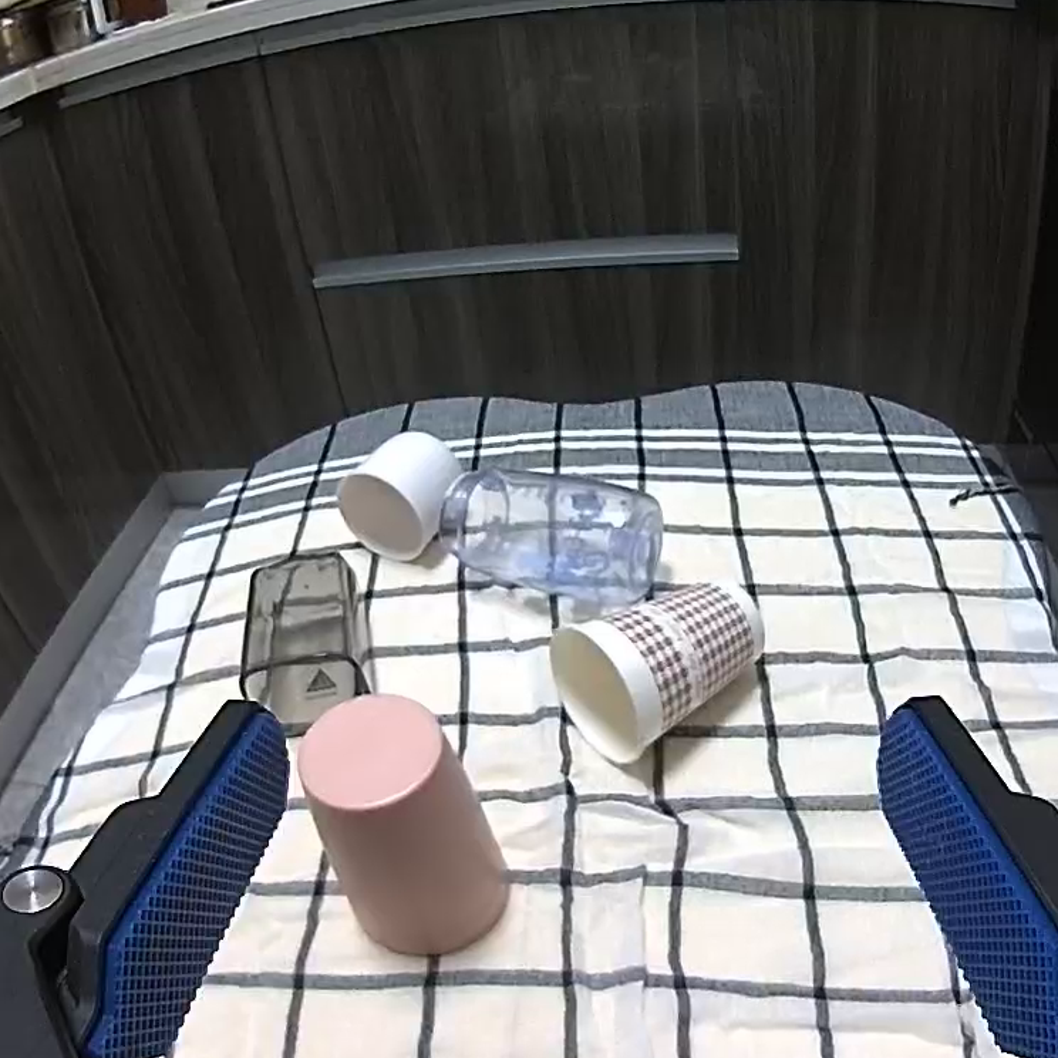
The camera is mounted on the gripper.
Of the pink cup at (x=407, y=836) and the patterned paper cup at (x=636, y=669), the one nearer the lens is the pink cup.
The estimated length of the patterned paper cup at (x=636, y=669) is eleven centimetres.
Edge to edge, the patterned paper cup at (x=636, y=669) spans six centimetres.
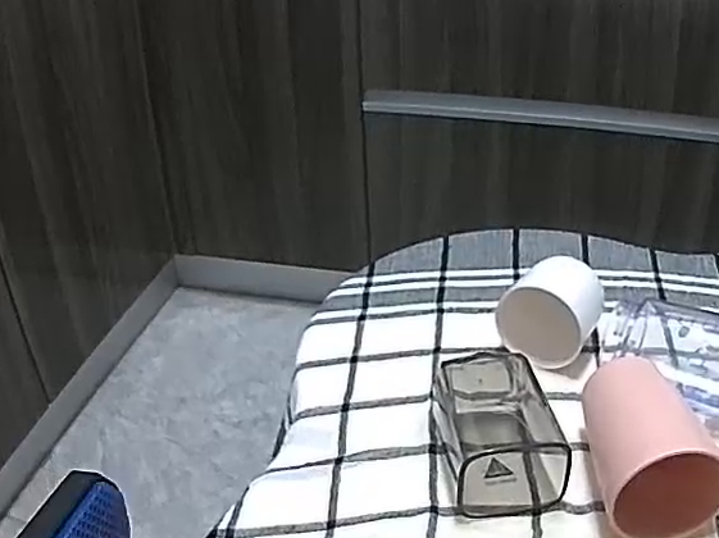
Of the pink cup at (x=663, y=480) and the white cup at (x=549, y=313), the one nearer the lens is the pink cup.
Edge to edge, the pink cup at (x=663, y=480) spans seven centimetres.
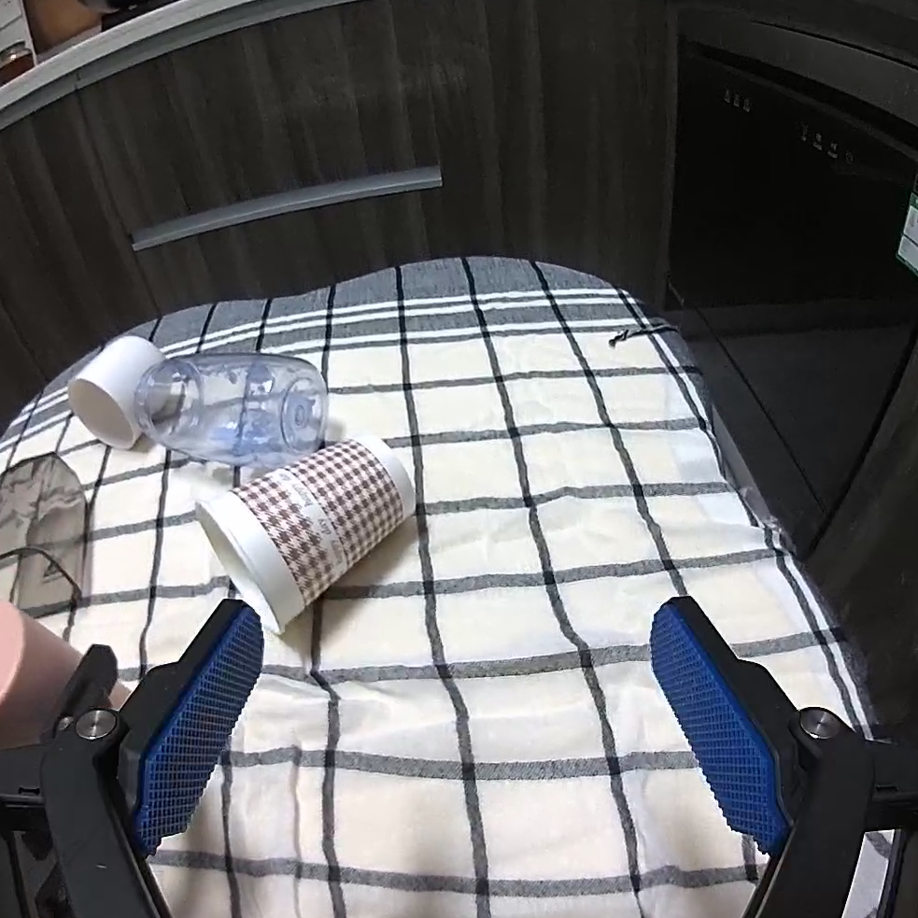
Of the patterned paper cup and the cloth at (x=459, y=811), the one nearer the lens is the cloth.
